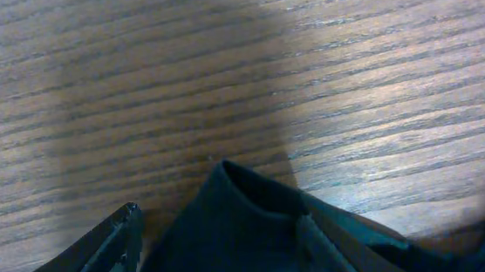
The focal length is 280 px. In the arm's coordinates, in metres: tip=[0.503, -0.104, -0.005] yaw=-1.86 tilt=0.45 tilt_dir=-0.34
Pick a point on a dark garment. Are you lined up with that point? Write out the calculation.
Dark garment: pixel (255, 226)
Going straight down, the gripper lands at: (210, 216)
Gap right in the picture: about 0.014 m
Gap up in the picture: about -0.003 m
Picture right, in the arm's axes = (cos(yaw), sin(yaw)) = (cos(-1.86), sin(-1.86)) = (-0.285, -0.958)
Picture up, in the arm's axes = (-sin(yaw), cos(yaw)) = (0.958, -0.285)
Move = gap right * picture right + gap up * picture up = 0.014 * (-0.285, -0.958) + (-0.003) * (0.958, -0.285) = (-0.007, -0.013) m
Target = tip + move = (0.503, -0.104) + (-0.007, -0.013) = (0.496, -0.117) m
Length of the move = sqrt((-0.007)^2 + (-0.013)^2) = 0.015 m
Lined up (within 0.02 m)? 0.015 < 0.02, so yes
